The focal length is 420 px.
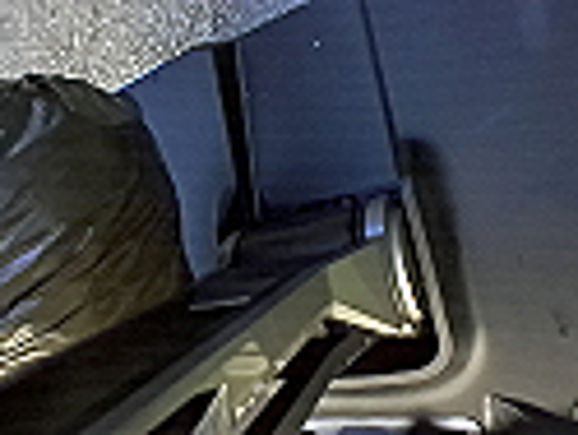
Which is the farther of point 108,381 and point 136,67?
point 136,67

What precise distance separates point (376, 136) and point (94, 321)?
12.18 inches

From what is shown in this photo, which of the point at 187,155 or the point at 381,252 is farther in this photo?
the point at 187,155

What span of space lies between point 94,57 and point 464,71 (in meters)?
0.783

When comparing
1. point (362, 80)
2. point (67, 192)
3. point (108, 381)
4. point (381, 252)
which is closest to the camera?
point (108, 381)

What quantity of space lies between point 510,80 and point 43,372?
412 millimetres

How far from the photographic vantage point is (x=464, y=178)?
1.264 ft

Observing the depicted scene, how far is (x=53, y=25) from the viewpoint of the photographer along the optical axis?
2.971ft

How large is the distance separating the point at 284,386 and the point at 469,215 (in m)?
0.238

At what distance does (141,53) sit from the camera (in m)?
0.841

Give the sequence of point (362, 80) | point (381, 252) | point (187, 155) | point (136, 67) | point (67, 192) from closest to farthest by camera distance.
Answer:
point (67, 192) < point (381, 252) < point (362, 80) < point (187, 155) < point (136, 67)

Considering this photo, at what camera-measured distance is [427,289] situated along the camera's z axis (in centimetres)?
37.3

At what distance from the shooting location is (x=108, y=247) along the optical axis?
0.876 feet

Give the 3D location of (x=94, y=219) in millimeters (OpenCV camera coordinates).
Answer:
(-119, 1, 261)

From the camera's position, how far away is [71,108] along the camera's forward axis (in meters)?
0.273

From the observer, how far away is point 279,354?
0.220m

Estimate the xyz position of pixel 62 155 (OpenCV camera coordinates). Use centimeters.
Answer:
(-13.7, -3.8, 25.8)

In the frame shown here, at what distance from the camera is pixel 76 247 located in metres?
0.252

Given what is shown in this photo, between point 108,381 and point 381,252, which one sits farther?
point 381,252

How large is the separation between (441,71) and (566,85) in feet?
0.351

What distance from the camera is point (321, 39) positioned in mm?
464

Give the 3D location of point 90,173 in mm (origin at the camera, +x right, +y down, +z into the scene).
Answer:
(-124, -27, 265)

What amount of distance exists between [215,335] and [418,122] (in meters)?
0.301
